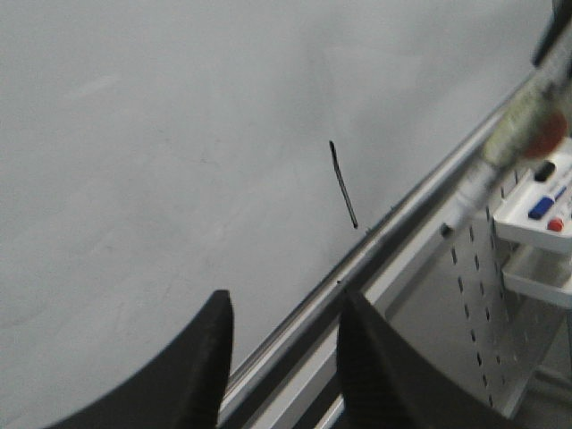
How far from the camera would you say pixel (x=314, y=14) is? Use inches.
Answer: In camera coordinates, pixel (x=314, y=14) has a depth of 11 in.
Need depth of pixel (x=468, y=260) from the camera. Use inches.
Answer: Measured from the camera, pixel (x=468, y=260) is 19 in away.
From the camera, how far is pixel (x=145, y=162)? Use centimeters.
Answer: The depth of pixel (x=145, y=162) is 22 cm.
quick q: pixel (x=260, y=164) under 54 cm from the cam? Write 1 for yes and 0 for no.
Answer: 1
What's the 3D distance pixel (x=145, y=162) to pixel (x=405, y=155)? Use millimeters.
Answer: The real-world distance between pixel (x=145, y=162) and pixel (x=405, y=155) is approximately 227 mm.
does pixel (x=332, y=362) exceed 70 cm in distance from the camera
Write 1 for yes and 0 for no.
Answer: 0
